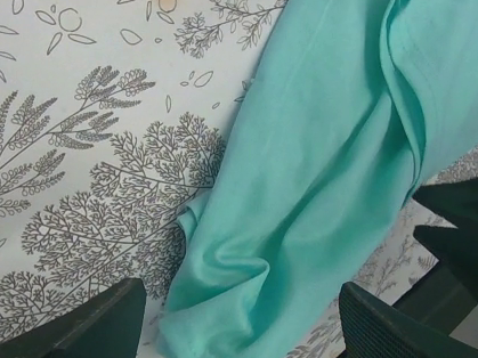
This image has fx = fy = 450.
**Should the TCP slide left or right to align with the teal cloth at (396, 62)?**
right

**Please report the distance between the lens and the teal cloth at (396, 62). Roughly is fine.**
250 millimetres

